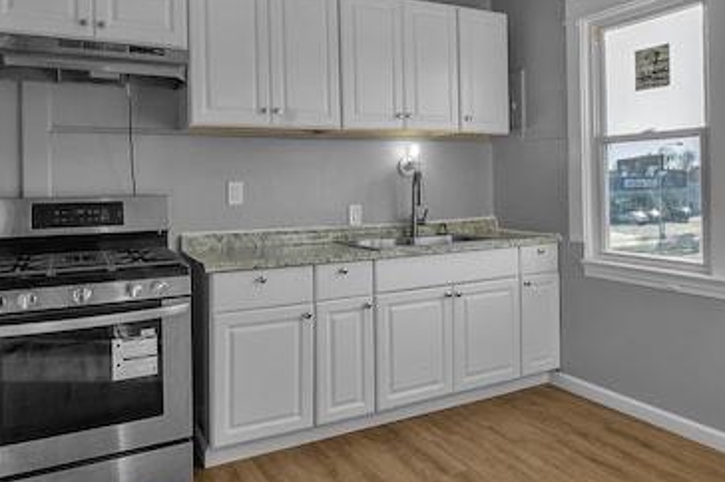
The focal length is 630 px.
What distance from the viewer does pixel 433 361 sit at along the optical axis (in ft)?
10.8

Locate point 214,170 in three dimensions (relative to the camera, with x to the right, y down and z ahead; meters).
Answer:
(-0.76, -0.38, 3.34)

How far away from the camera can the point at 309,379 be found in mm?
3000

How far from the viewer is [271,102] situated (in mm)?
3093

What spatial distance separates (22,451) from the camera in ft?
7.86

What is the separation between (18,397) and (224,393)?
77 cm

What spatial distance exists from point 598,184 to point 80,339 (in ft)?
8.64

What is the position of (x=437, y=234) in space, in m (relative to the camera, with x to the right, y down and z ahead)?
(0.48, -0.05, 3.94)

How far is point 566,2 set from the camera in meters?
3.43

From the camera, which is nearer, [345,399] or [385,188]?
[345,399]

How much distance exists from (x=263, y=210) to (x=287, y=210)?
136mm

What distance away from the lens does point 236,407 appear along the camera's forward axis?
2854 mm

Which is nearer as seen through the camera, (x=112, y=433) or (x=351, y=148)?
(x=112, y=433)

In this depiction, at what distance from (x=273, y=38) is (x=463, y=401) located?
215 centimetres

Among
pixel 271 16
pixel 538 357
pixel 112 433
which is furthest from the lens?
pixel 538 357

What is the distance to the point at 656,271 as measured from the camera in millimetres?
3062

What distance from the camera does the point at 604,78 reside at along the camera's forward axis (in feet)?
11.0

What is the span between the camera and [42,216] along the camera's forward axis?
288cm

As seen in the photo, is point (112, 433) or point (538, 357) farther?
point (538, 357)

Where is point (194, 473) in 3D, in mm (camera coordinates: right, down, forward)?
(-709, 983, 2856)

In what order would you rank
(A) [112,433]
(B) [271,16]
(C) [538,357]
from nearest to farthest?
(A) [112,433] → (B) [271,16] → (C) [538,357]

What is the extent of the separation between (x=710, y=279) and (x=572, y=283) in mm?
889

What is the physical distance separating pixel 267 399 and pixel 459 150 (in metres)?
2.02
